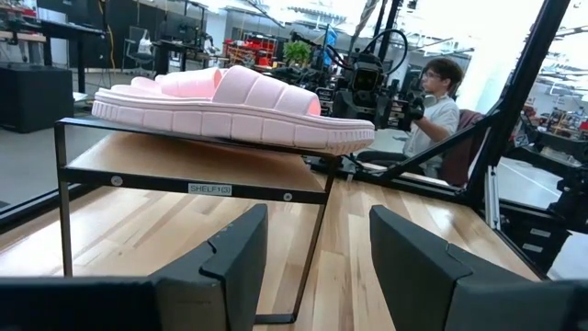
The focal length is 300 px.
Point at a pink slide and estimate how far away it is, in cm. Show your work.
Pixel: (233, 104)
Edges: (231, 138), (240, 66)
Apparent span = √((240 - 231)² + (138 - 66)²) = 73 px
True span ≈ 5.8 cm
Depth = focal length · true span / apparent span = 300 · 5.8 / 73 = 23.8 cm
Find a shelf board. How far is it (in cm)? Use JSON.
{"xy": [127, 153], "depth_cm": 24.7}
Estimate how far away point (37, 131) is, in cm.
292.8
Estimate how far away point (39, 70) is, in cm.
280.3
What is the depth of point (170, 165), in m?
0.244
